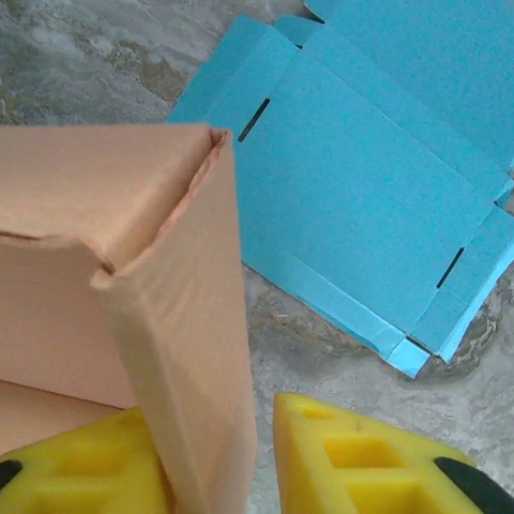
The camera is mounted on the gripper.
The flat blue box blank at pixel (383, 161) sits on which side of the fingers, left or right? right
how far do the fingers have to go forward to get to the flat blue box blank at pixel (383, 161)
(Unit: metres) 0.252 metres
